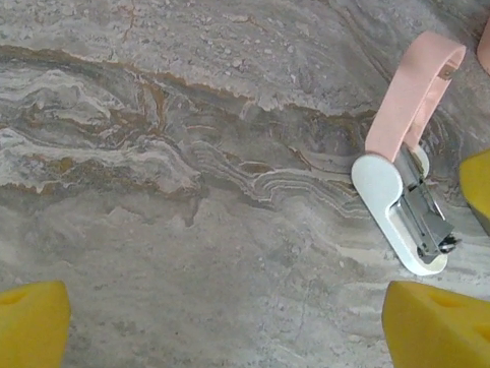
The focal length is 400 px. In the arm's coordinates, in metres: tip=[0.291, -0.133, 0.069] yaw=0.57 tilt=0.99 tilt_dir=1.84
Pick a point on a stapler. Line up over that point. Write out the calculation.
Stapler: pixel (413, 103)
Going straight down, the gripper lands at: (162, 321)
Offset right in the image ~ 0.086 m
Offset up in the image ~ 0.081 m
Image right, in the arm's axes = (cos(yaw), sin(yaw)) = (cos(0.57), sin(0.57)) = (0.842, 0.540)
Image up, in the arm's axes = (-sin(yaw), cos(yaw)) = (-0.540, 0.842)
Move = offset right * image right + offset up * image up = 0.086 * (0.842, 0.540) + 0.081 * (-0.540, 0.842) = (0.029, 0.115) m
New position = tip + move = (0.291, -0.133) + (0.029, 0.115) = (0.320, -0.018) m
Length of the move = sqrt(0.029**2 + 0.115**2) = 0.119 m
Lined up before moving (within 0.02 m)? 0.119 >= 0.02, so no
